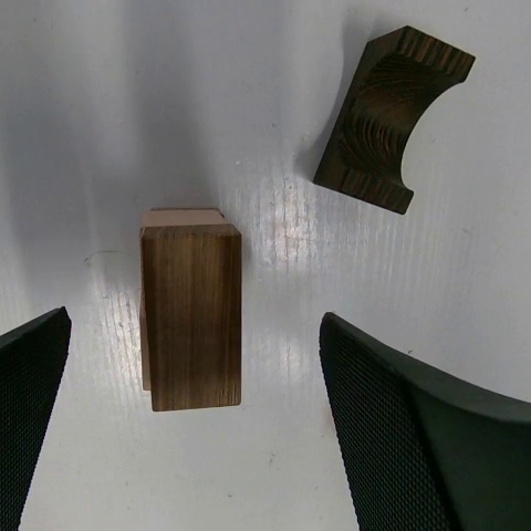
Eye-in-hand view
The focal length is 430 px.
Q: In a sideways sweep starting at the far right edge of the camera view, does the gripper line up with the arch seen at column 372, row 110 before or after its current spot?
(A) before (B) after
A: (A) before
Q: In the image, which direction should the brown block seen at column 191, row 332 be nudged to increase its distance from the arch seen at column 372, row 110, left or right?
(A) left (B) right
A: (A) left
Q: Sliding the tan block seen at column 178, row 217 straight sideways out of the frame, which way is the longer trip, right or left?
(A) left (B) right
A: (B) right
